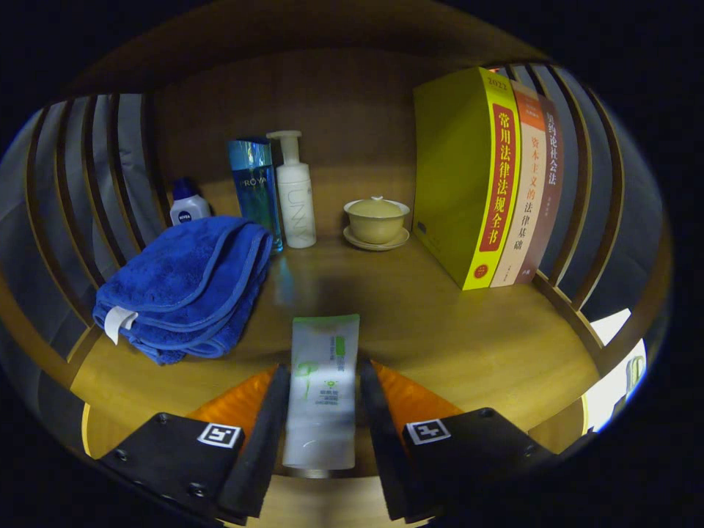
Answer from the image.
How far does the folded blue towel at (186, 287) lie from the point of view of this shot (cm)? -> Around 15.4 cm
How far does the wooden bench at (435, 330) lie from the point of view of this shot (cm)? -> Around 19.2 cm
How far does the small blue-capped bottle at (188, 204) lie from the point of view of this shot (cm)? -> Around 27.5 cm
